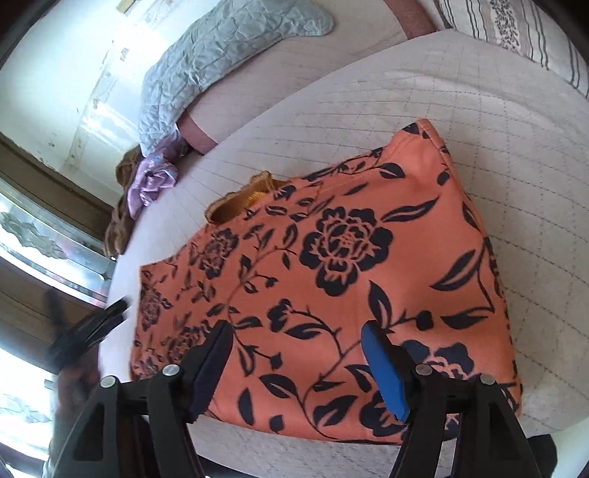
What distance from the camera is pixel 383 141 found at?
24.8 centimetres

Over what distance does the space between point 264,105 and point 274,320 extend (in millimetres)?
548

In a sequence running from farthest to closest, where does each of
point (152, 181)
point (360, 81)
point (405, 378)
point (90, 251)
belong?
point (90, 251) → point (152, 181) → point (360, 81) → point (405, 378)

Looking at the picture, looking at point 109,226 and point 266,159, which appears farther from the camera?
point 109,226

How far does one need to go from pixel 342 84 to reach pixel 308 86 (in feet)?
0.409

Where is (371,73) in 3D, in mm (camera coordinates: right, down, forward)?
(142, -314, 349)

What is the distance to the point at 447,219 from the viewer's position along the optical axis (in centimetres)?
13.0

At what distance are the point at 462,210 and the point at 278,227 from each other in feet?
0.530

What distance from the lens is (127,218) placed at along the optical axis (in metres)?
0.715

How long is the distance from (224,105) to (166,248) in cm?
39.3

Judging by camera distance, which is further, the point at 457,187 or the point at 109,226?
the point at 109,226

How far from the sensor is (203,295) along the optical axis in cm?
25.4

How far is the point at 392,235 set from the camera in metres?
0.155

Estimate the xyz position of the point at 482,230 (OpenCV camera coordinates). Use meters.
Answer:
(0.114, -0.008, 0.111)

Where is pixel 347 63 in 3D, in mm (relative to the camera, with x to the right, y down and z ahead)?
(121, -417, 434)

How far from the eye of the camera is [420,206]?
0.150m

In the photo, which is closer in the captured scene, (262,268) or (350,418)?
(350,418)

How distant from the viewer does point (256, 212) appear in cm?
27.5

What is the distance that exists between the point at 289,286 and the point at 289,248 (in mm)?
36

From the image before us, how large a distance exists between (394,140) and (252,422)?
0.267 meters

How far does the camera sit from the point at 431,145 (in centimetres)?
15.5

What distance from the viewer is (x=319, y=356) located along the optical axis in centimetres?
14.3

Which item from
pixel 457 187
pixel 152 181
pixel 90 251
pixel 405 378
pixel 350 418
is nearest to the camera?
pixel 405 378
